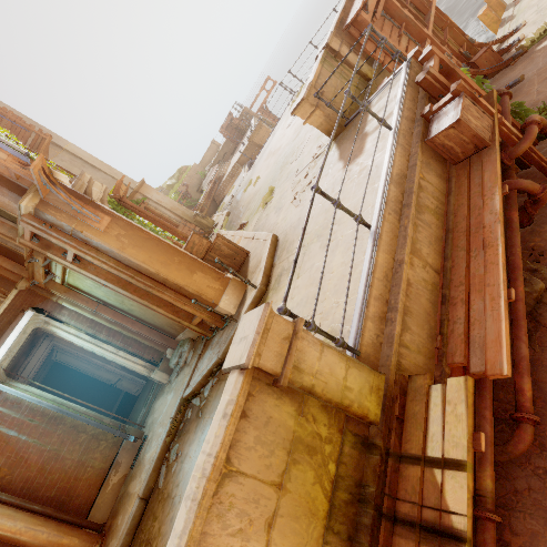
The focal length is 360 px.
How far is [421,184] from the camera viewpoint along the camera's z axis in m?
5.20

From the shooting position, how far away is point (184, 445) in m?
6.67

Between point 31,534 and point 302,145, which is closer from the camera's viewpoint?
point 31,534

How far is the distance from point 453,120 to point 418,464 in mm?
4469

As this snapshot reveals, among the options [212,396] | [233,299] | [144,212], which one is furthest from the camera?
[144,212]

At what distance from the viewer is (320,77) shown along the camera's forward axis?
843 centimetres

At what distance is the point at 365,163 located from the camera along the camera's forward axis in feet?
19.8

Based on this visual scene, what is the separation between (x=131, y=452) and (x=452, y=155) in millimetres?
9379

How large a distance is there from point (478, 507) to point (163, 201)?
18282 millimetres

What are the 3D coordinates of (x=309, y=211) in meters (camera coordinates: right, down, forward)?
(0.40, -0.72, 4.13)

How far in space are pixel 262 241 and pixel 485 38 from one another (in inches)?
829

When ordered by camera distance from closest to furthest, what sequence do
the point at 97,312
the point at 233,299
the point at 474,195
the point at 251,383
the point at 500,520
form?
the point at 251,383
the point at 500,520
the point at 474,195
the point at 233,299
the point at 97,312

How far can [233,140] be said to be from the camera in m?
31.8

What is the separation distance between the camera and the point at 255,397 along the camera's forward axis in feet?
9.87

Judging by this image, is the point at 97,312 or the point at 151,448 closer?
the point at 151,448

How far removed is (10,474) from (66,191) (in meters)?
6.23

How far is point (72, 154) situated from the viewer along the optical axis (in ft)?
56.9

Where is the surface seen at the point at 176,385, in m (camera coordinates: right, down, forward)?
(-2.41, 2.77, 8.69)

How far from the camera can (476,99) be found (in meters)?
5.40

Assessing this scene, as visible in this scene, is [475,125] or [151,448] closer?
[475,125]

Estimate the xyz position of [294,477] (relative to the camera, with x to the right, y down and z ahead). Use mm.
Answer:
(164, 1674, 2955)

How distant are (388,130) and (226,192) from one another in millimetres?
19411

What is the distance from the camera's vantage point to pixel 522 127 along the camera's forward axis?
5.67m
